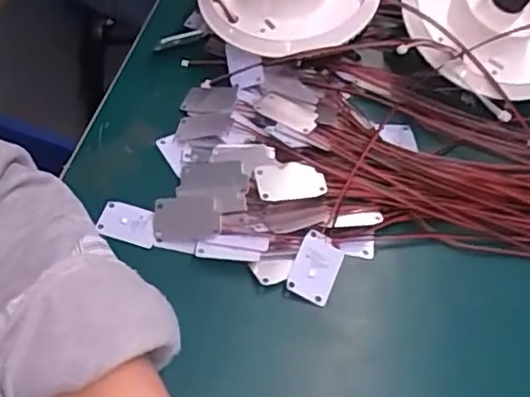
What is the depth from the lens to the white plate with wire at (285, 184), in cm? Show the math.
Edges: (256, 185), (324, 177)
True size parallel to the image plane ≈ 4.1 cm
Size in pixels = sqrt((324 - 256)^2 + (185 - 177)^2) = 68 px
Focal length ≈ 630 px
Depth = focal length * true size / size in pixels = 630 * 4.1 / 68 = 38.0 cm
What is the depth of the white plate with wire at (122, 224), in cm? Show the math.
Edges: (97, 222), (155, 240)
True size parallel to the image plane ≈ 3.6 cm
Size in pixels = sqrt((155 - 97)^2 + (240 - 222)^2) = 61 px
Depth = focal length * true size / size in pixels = 630 * 3.6 / 61 = 37.2 cm
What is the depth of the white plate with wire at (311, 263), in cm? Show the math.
Edges: (328, 237), (304, 299)
True size parallel to the image plane ≈ 3.7 cm
Size in pixels = sqrt((328 - 304)^2 + (299 - 237)^2) = 66 px
Depth = focal length * true size / size in pixels = 630 * 3.7 / 66 = 35.3 cm
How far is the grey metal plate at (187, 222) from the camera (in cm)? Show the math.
Edges: (153, 219), (220, 219)
True size parallel to the image plane ≈ 3.9 cm
Size in pixels = 220 - 153 = 67 px
Depth = focal length * true size / size in pixels = 630 * 3.9 / 67 = 36.7 cm
